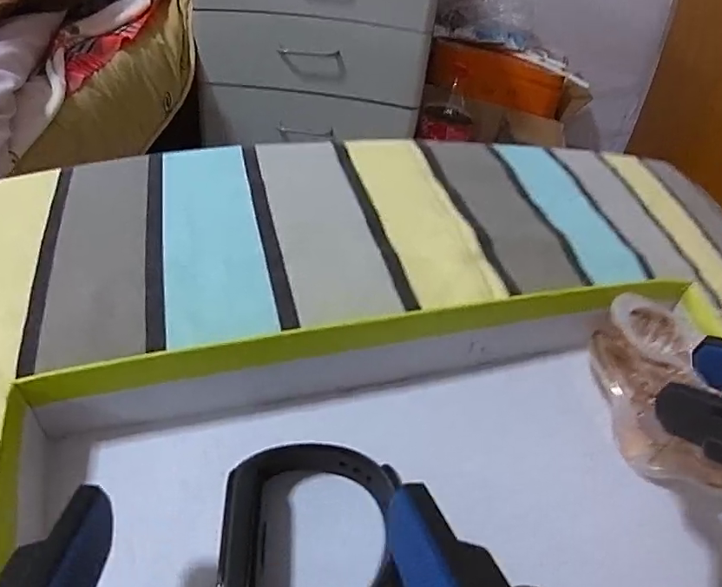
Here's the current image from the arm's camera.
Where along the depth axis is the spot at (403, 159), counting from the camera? 30.8 centimeters
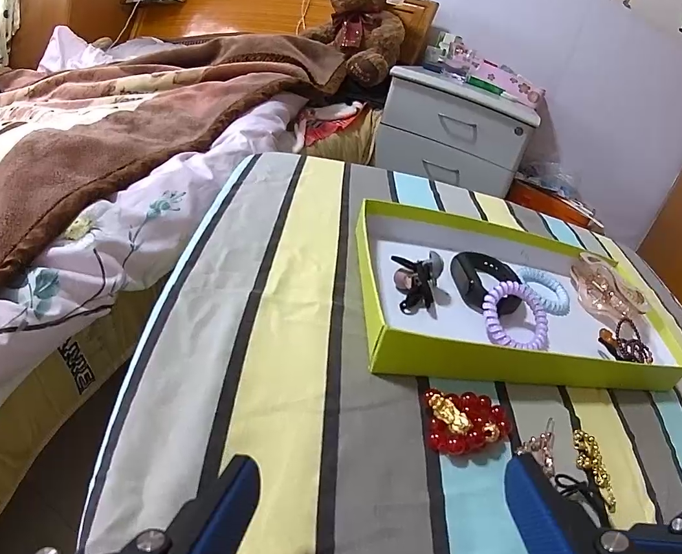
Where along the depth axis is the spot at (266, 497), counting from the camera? 14.7 centimeters
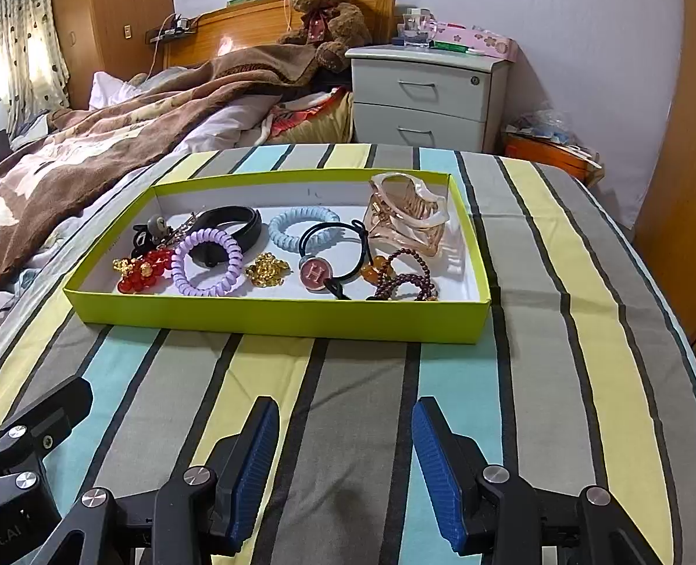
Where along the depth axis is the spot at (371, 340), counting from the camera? 19.7 centimeters
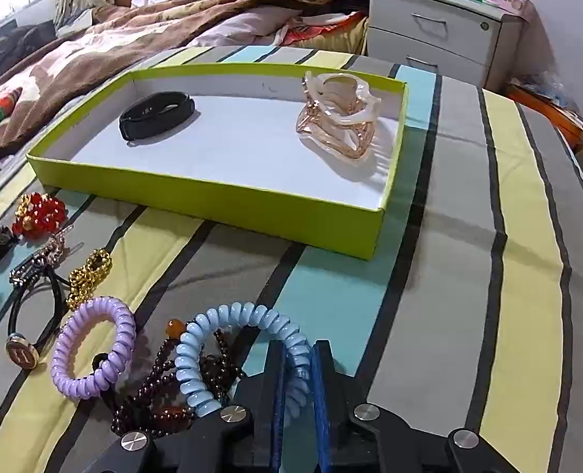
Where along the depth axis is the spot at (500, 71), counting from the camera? 74.1 centimeters
